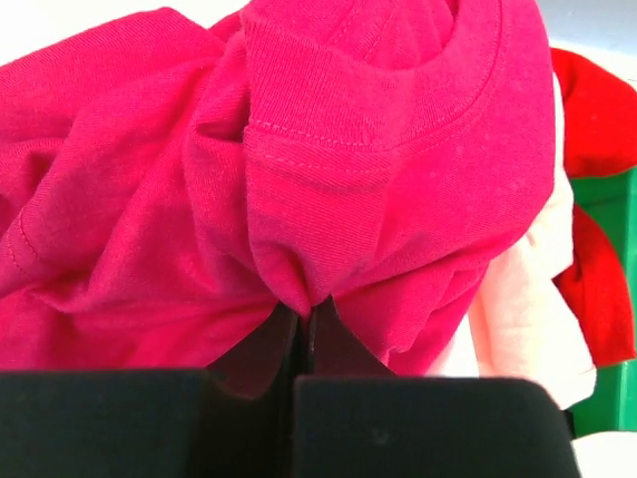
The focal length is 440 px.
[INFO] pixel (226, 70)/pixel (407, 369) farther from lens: pixel (407, 369)
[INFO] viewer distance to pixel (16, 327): 0.14 m
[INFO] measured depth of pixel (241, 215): 0.11 m
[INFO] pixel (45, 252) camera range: 0.12 m
